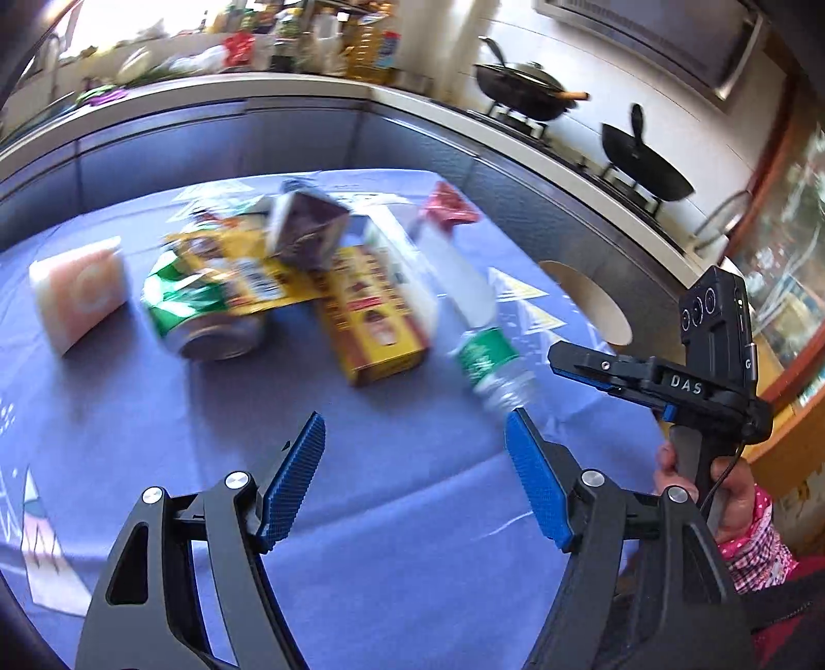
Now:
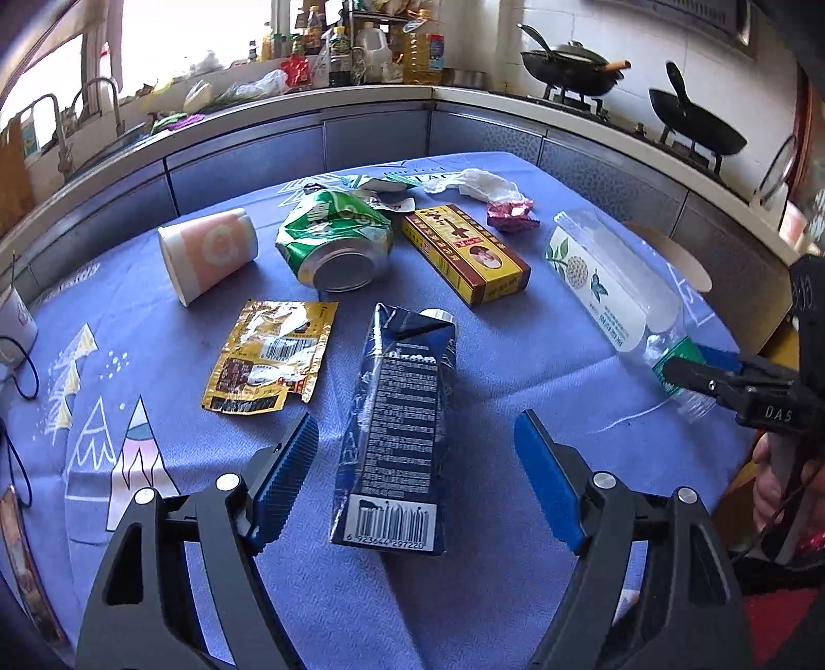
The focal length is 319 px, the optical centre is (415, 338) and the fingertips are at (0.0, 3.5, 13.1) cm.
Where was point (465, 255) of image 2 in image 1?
[356, 324]
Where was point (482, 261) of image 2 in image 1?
[374, 334]
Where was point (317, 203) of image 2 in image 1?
[194, 245]
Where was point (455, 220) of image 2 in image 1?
[358, 270]
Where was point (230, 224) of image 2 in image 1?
[101, 263]
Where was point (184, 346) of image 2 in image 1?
[63, 409]
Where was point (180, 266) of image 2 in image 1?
[48, 314]
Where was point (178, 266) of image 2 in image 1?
[46, 313]
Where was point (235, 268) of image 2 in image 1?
[109, 311]
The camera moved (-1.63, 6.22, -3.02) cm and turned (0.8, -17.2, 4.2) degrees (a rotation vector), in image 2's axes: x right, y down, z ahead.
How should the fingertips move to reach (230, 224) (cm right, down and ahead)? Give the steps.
Same point in image 1: (101, 263)
Lens distortion: too large to triangulate
Depth ≈ 23.2 cm
Right of the camera ≈ -16.2 cm
Down from the camera ≈ -10.0 cm
From the fingertips = (right, down, depth) - fingertips = (-16.2, -10.0, 23.2) - (0.0, 3.5, 13.1) = (-16.2, -13.5, 10.1) cm
Between the fingers? no
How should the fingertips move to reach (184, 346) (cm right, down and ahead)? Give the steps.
Same point in image 1: (63, 409)
Lens distortion: too large to triangulate
Depth ≈ 20.7 cm
Right of the camera ≈ -18.7 cm
Down from the camera ≈ 0.7 cm
From the fingertips = (right, down, depth) - fingertips = (-18.7, 0.7, 20.7) - (0.0, 3.5, 13.1) = (-18.7, -2.8, 7.6) cm
Between the fingers? no
